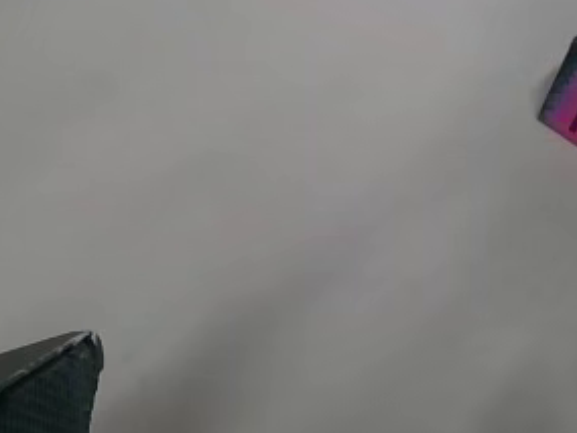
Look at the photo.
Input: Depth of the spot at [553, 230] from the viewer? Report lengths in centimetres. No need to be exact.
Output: 18 cm
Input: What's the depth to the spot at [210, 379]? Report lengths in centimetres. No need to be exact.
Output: 15 cm
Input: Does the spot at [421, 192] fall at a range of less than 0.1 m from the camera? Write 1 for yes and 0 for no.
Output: 0
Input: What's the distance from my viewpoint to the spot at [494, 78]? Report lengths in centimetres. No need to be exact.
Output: 21 cm
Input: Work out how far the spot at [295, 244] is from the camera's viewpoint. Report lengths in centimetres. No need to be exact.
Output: 17 cm
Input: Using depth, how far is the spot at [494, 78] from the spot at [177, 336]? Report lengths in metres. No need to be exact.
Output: 0.11 m
